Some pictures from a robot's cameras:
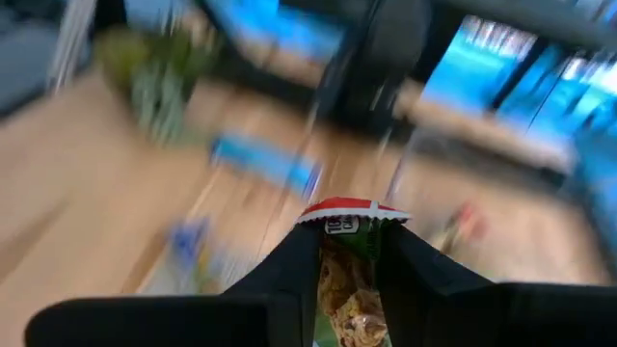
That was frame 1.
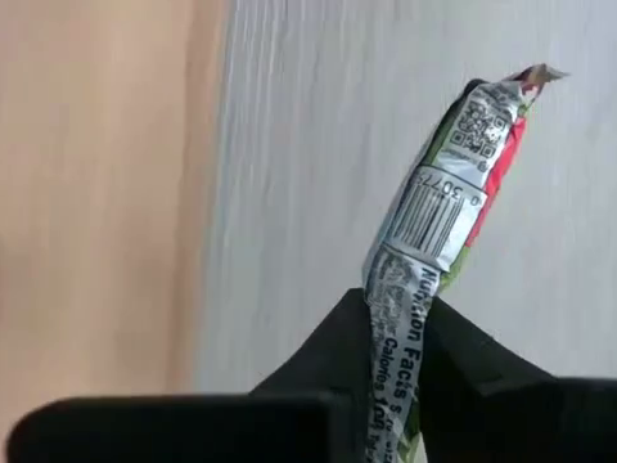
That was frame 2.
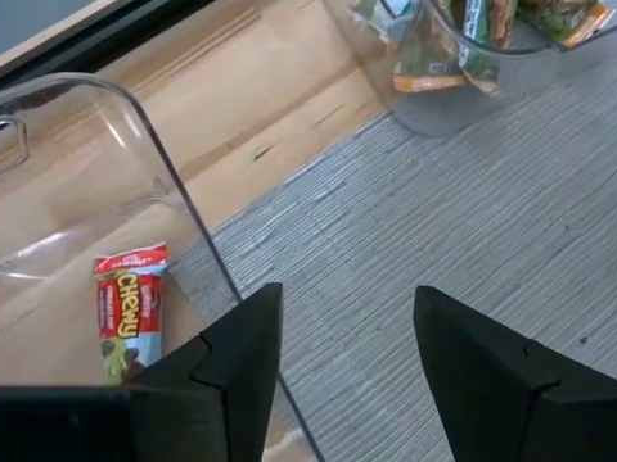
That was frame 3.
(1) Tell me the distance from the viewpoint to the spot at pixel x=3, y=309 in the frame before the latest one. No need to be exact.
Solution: The distance from the camera to the spot at pixel x=3, y=309 in the frame before the latest one is 172 millimeters.
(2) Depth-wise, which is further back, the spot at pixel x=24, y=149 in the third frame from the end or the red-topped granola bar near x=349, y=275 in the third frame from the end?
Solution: Of the spot at pixel x=24, y=149 in the third frame from the end and the red-topped granola bar near x=349, y=275 in the third frame from the end, the one farther from the camera is the spot at pixel x=24, y=149 in the third frame from the end.
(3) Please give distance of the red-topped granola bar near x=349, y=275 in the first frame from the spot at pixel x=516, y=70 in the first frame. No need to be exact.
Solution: A straight line from the red-topped granola bar near x=349, y=275 in the first frame to the spot at pixel x=516, y=70 in the first frame would be 2630 millimeters long.
